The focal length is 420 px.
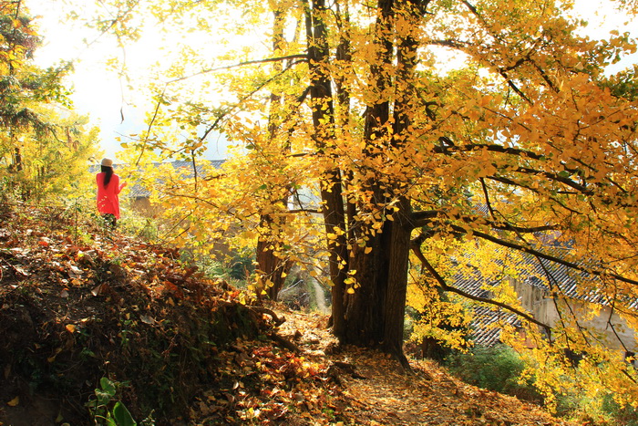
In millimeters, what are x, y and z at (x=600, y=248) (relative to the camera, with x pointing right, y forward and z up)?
(3097, 4633, -392)

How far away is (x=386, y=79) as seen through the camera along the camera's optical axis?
517 cm

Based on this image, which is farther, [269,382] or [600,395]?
[600,395]

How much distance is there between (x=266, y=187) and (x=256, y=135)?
0.63m

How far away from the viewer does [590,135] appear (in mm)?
2531

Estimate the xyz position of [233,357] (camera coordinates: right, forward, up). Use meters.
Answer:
(-0.80, 3.96, -1.36)

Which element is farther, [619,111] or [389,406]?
[389,406]

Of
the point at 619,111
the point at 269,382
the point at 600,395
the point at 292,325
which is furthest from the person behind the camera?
the point at 600,395

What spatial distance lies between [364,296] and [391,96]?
11.2 feet

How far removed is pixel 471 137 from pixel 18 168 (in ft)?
27.6

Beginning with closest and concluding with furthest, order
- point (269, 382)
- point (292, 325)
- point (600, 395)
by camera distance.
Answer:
point (269, 382) → point (292, 325) → point (600, 395)

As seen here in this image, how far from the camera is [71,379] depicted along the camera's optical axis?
103 inches

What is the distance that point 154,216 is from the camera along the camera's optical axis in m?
6.69

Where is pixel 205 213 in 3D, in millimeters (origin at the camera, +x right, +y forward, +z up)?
(-933, 3459, -7)

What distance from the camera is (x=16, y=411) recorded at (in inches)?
93.9

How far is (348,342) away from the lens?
22.6 ft

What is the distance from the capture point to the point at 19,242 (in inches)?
134

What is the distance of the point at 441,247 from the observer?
33.3ft

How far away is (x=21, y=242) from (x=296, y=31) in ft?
28.4

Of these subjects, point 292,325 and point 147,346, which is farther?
point 292,325

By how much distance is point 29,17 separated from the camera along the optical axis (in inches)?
434

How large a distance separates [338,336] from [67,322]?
480 centimetres

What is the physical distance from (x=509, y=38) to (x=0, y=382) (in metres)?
5.30
